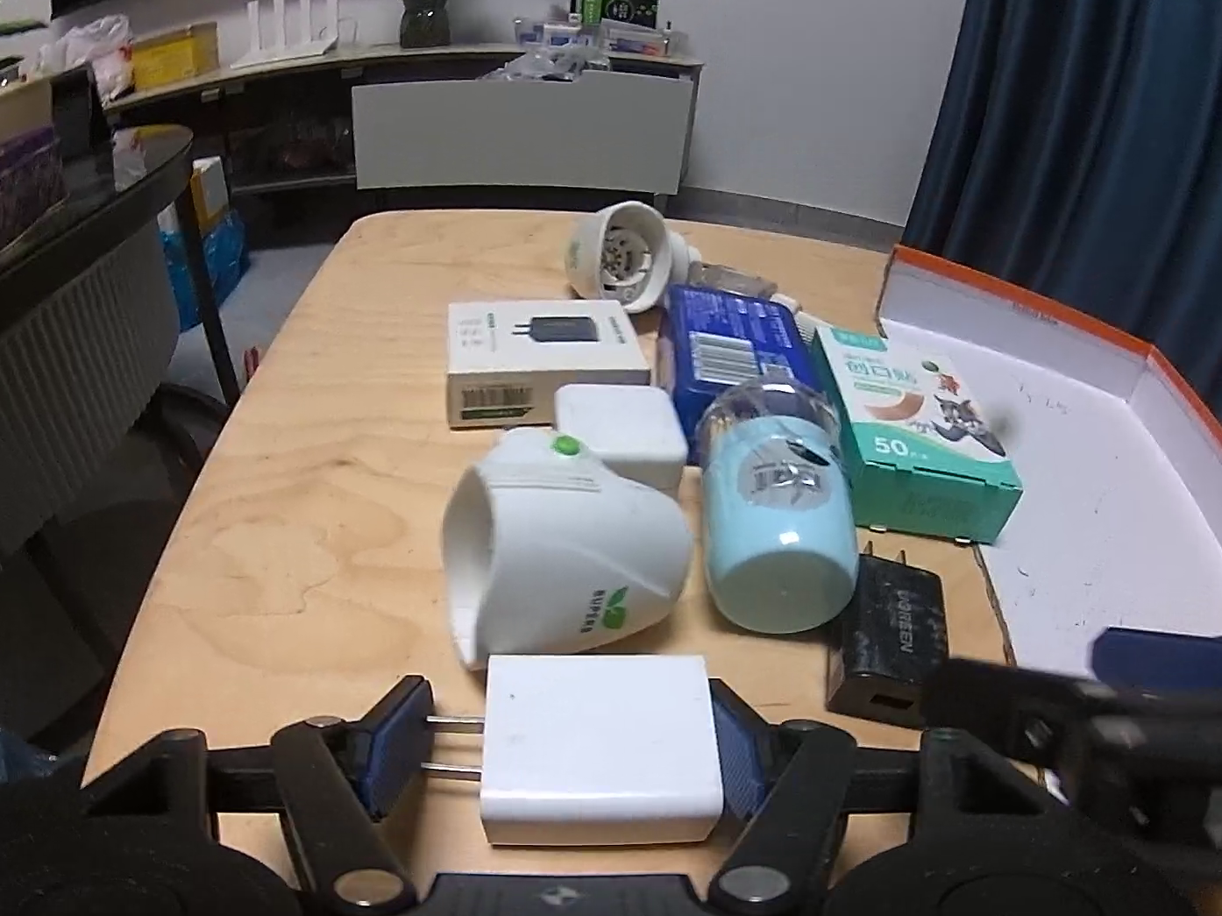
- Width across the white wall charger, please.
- 0.047 m
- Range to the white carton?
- 0.225 m
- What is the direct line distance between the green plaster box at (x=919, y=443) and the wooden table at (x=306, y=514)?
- 0.208 m
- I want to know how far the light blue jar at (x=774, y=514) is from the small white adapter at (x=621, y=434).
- 0.056 m
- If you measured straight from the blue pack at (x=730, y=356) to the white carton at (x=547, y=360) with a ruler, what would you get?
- 0.066 m
